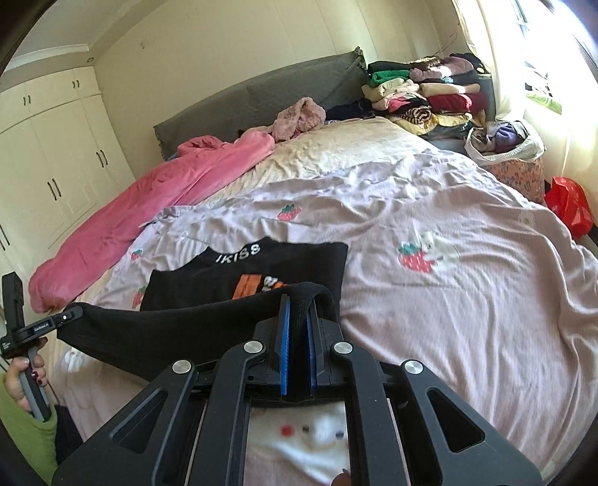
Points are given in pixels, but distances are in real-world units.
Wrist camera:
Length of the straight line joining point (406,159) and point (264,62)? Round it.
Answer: 198 centimeters.
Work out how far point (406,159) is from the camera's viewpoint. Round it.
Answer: 54 centimeters.
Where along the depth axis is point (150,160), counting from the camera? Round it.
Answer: 222 centimeters.
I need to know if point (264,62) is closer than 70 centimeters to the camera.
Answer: No.
